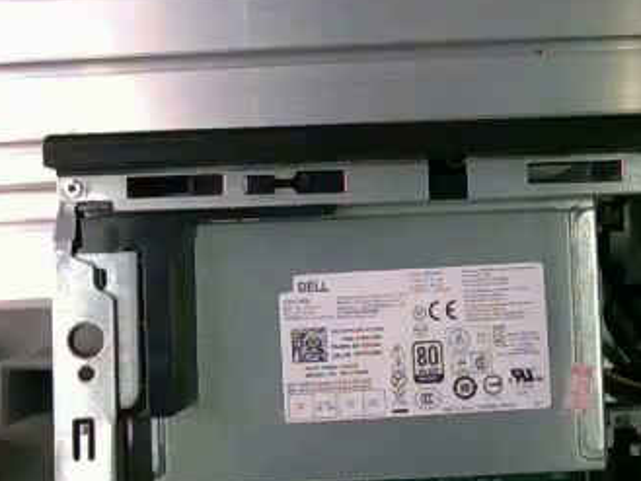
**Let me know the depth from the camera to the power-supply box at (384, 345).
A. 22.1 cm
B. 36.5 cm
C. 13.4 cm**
A. 22.1 cm

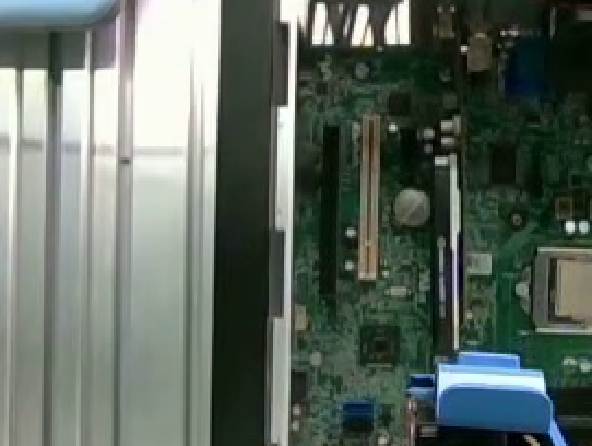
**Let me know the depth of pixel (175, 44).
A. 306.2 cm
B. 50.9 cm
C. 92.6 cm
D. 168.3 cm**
B. 50.9 cm

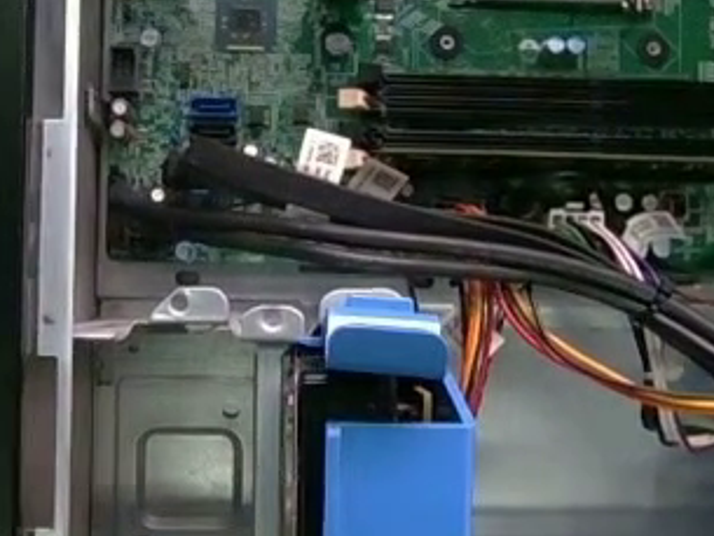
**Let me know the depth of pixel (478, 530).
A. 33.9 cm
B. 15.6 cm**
A. 33.9 cm

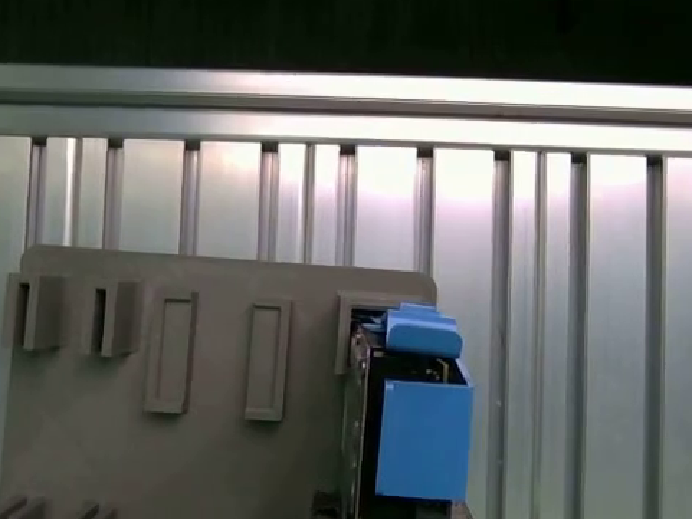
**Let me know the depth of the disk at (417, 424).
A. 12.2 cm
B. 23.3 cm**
A. 12.2 cm

